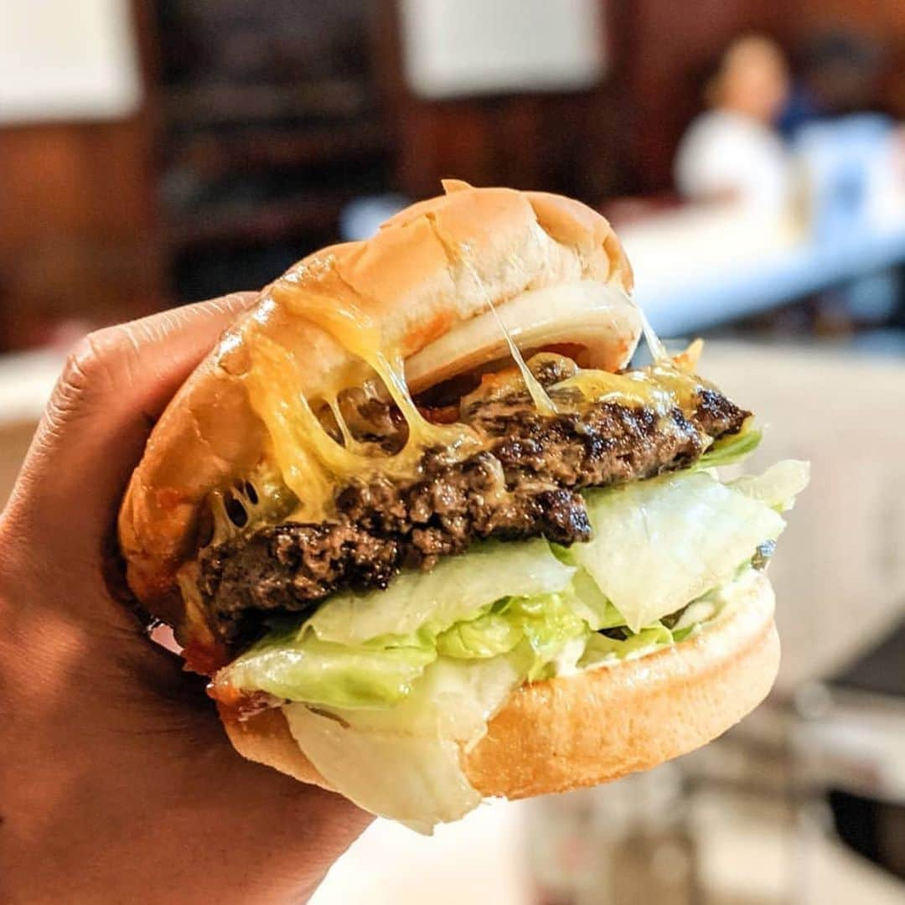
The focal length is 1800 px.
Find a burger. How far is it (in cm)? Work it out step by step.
Pixel: (461, 518)
Endpoints: (151, 436), (770, 604)
Size in pixels = sqrt((770 - 151)^2 + (604 - 436)^2) = 641 px
Real size: about 10.9 cm
Depth = focal length * real size / size in pixels = 1800 * 10.9 / 641 = 30.6 cm
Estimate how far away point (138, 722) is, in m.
0.319
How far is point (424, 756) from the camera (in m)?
0.296
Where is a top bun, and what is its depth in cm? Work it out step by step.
Pixel: (408, 318)
Endpoints: (122, 507), (597, 214)
Size in pixels = sqrt((597 - 122)^2 + (507 - 214)^2) = 558 px
Real size: about 9.5 cm
Depth = focal length * real size / size in pixels = 1800 * 9.5 / 558 = 30.6 cm
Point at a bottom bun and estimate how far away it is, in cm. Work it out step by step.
Pixel: (596, 710)
Endpoints: (242, 755), (777, 669)
Size in pixels = sqrt((777 - 242)^2 + (755 - 669)^2) = 542 px
Real size: about 9.1 cm
Depth = focal length * real size / size in pixels = 1800 * 9.1 / 542 = 30.2 cm
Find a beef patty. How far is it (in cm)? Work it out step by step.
Pixel: (457, 504)
Endpoints: (204, 598), (724, 399)
Size in pixels = sqrt((724 - 204)^2 + (598 - 399)^2) = 557 px
Real size: about 9.5 cm
Depth = focal length * real size / size in pixels = 1800 * 9.5 / 557 = 30.7 cm
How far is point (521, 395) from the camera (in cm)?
31.6
